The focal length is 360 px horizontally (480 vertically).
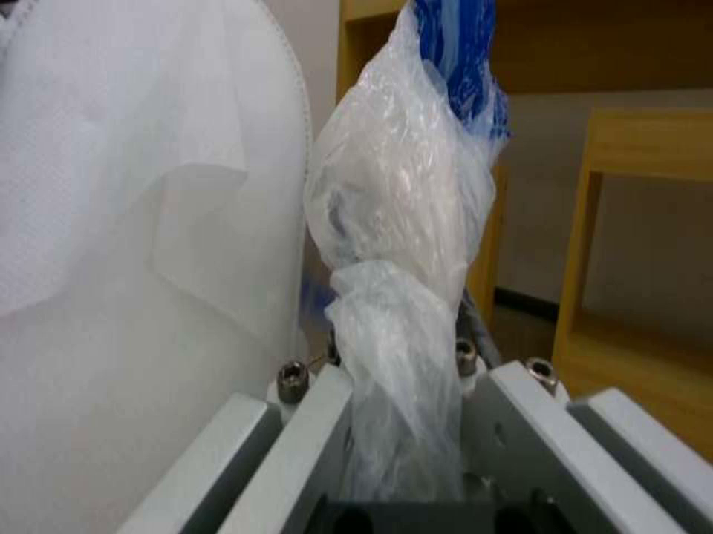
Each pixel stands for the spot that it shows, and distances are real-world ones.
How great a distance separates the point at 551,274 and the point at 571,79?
0.480 metres

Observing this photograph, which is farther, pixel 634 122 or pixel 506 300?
pixel 506 300

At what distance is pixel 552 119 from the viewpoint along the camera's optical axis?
3.899 ft

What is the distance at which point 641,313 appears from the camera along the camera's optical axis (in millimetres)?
1097

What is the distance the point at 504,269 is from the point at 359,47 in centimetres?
79.4

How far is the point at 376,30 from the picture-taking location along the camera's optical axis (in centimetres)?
111.6

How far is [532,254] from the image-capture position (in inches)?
50.79

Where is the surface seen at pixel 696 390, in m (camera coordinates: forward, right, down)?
(0.677, 0.640, 0.177)

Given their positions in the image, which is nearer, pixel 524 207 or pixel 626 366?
pixel 626 366

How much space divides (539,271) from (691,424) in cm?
63.8

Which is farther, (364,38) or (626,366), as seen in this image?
(364,38)

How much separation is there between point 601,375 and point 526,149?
69.1cm

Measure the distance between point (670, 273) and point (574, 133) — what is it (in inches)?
16.33

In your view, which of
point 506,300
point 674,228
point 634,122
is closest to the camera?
point 634,122

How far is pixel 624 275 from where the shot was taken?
1.115 meters

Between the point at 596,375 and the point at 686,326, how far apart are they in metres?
0.514

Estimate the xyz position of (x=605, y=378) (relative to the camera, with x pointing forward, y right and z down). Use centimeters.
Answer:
(74.8, 52.0, 17.7)

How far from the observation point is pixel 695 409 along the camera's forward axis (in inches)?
26.44

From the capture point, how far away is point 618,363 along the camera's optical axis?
756mm

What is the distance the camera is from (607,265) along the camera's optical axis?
3.736 feet

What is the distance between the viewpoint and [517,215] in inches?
51.40

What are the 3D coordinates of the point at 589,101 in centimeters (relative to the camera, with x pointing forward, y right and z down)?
(111.6, 72.3, -38.3)

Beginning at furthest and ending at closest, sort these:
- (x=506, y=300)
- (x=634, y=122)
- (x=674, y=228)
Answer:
(x=506, y=300), (x=674, y=228), (x=634, y=122)
